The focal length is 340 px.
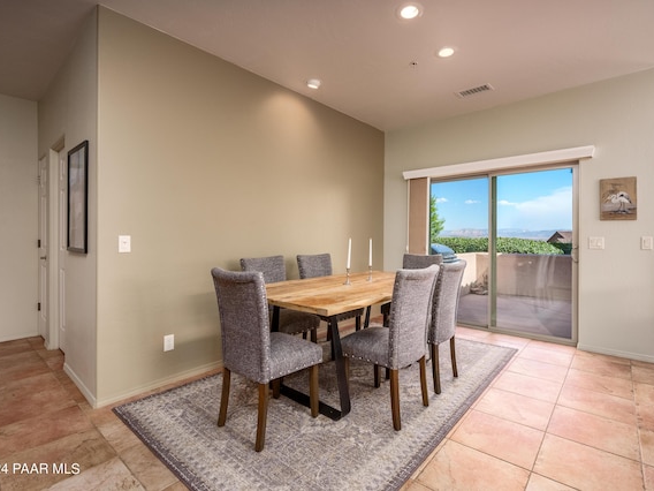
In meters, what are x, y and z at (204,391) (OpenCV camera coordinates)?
(-0.89, 1.06, 2.52)

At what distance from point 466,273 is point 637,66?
258 cm

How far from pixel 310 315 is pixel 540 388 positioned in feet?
6.14

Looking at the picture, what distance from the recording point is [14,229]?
376cm

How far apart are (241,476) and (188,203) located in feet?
6.44

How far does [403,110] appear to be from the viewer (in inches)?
162

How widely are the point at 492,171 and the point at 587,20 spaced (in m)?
1.81

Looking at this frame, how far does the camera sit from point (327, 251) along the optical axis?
161 inches

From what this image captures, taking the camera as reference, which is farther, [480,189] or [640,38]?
[480,189]

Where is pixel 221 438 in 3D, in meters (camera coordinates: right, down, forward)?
(-0.59, 1.08, 1.93)

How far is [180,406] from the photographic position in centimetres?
230

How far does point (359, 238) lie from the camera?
4.58 metres

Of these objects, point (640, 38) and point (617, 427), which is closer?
point (617, 427)

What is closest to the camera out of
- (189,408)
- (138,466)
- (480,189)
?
(138,466)

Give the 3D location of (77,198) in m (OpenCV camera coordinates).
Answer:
(-1.89, -0.35, 2.64)

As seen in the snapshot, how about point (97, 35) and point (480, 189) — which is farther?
point (480, 189)

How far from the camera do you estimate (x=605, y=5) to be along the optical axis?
2191mm

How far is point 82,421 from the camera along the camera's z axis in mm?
2154

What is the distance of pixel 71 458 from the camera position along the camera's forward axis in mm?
1802

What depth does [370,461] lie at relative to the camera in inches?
68.0

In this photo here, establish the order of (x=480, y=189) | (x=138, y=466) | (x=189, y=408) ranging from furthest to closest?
(x=480, y=189) → (x=189, y=408) → (x=138, y=466)

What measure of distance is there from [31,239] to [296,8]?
12.3 ft

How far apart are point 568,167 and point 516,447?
2973 mm
